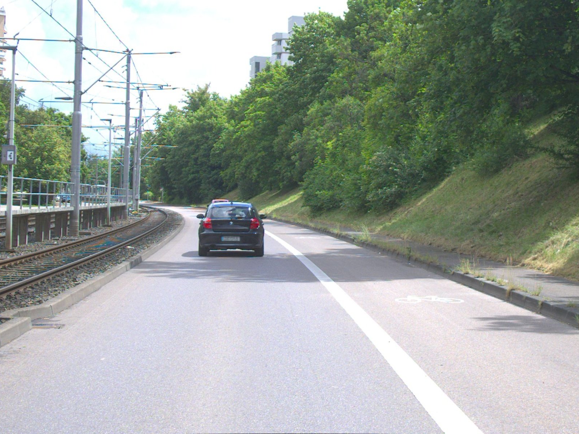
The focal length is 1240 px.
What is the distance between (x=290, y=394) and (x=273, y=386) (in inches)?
12.7

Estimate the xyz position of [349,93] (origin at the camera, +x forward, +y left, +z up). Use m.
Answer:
(79.05, -3.80, 7.84)

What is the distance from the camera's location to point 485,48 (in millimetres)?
29400

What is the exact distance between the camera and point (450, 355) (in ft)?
40.1

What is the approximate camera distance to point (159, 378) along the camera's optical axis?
10600mm

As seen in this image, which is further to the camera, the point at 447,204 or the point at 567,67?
the point at 447,204

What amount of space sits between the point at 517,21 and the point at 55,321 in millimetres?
15190

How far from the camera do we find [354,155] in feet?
223

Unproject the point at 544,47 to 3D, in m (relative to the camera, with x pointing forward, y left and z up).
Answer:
(29.06, -5.97, 3.95)

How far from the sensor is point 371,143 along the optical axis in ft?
210

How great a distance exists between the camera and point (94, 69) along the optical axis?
4763cm

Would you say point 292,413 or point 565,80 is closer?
point 292,413

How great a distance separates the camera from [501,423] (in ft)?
28.0

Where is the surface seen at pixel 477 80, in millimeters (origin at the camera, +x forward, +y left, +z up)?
(30226, -4593, 3300)

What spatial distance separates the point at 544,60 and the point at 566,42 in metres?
3.32

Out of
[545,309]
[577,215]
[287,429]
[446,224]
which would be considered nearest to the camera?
[287,429]

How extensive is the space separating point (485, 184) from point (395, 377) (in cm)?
3280

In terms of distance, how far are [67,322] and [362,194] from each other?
4630 cm

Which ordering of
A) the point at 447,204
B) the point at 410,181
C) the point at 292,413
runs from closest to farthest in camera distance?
the point at 292,413 → the point at 447,204 → the point at 410,181

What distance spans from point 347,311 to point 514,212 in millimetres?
17976

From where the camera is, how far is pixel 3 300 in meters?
17.8

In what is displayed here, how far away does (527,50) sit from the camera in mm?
27069

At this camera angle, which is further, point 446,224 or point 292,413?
point 446,224
